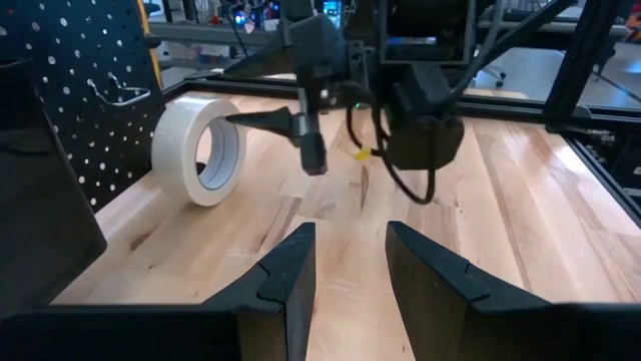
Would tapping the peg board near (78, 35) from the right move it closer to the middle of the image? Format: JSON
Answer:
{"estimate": "no"}
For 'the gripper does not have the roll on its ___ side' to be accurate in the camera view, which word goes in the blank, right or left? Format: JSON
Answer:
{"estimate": "right"}
